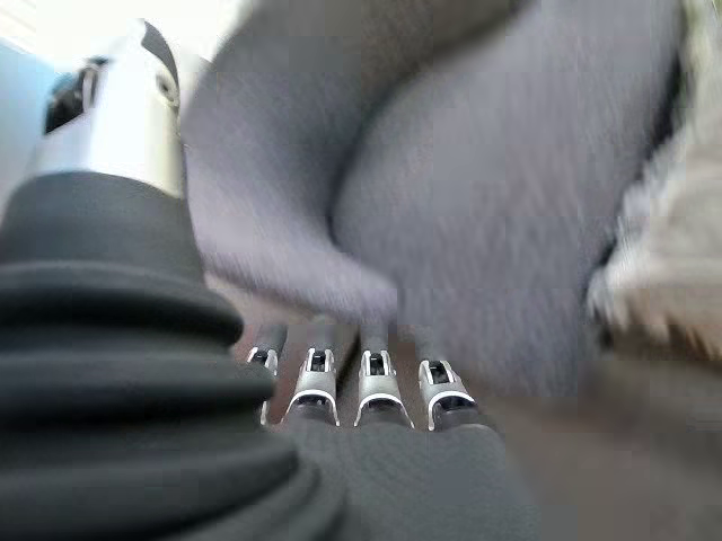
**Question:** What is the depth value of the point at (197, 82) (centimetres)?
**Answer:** roughly 79.8 centimetres

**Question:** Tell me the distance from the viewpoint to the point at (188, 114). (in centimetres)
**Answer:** roughly 78.8 centimetres

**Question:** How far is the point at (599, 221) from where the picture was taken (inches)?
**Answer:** roughly 14.7 inches

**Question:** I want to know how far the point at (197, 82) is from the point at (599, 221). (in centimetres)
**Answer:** roughly 79.9 centimetres

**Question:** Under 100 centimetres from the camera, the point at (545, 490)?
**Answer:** yes

